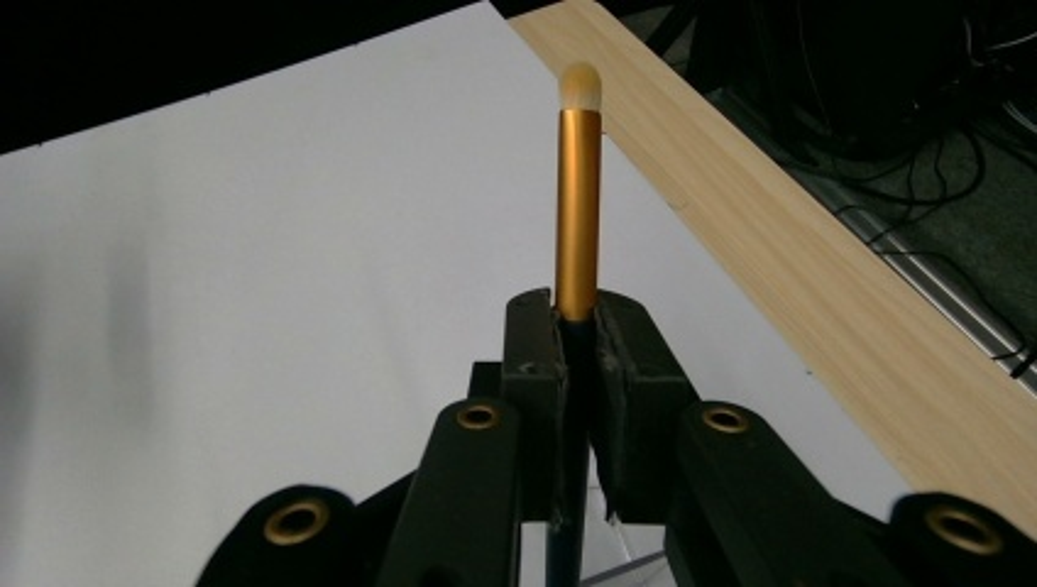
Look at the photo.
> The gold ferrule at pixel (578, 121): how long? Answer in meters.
0.037 m.
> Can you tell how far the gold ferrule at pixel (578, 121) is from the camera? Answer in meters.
0.091 m.
